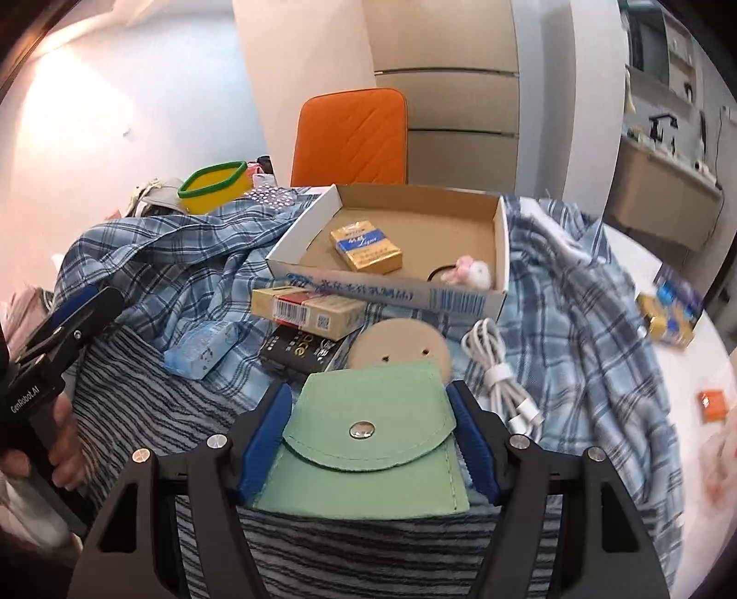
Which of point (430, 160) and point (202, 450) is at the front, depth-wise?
point (202, 450)
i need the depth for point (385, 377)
around 12.9 centimeters
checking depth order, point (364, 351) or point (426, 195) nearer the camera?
point (364, 351)
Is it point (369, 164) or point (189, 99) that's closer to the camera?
point (369, 164)
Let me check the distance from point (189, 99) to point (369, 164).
around 279.6 centimeters
